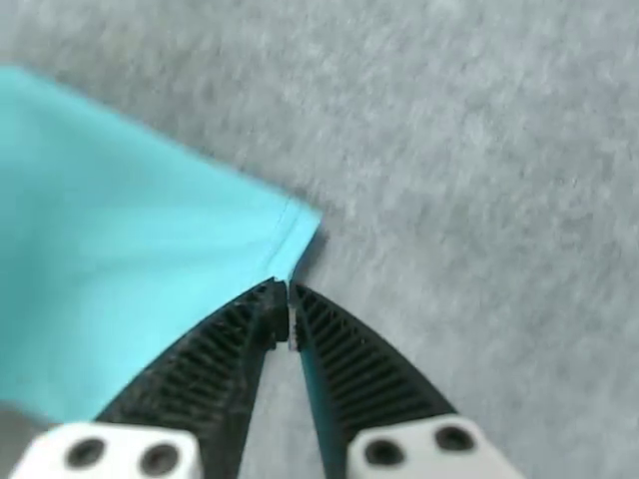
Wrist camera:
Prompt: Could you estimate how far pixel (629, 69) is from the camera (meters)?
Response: 0.249 meters

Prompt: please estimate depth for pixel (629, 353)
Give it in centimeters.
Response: 27.3 centimeters

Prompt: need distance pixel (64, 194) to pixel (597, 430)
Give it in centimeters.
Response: 32.9 centimeters

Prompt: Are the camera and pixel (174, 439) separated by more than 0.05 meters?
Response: yes

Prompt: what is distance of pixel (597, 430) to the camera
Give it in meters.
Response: 0.275 meters

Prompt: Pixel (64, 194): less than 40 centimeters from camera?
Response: yes

